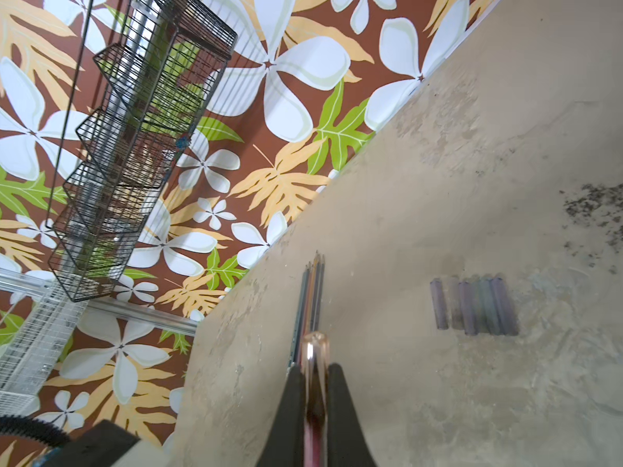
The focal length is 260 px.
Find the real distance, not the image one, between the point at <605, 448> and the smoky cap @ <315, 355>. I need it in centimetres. 22
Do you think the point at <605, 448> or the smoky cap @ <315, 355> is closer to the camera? smoky cap @ <315, 355>
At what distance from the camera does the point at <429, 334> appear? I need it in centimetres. 28
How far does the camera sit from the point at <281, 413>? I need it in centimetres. 7
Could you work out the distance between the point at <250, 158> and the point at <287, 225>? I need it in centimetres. 20
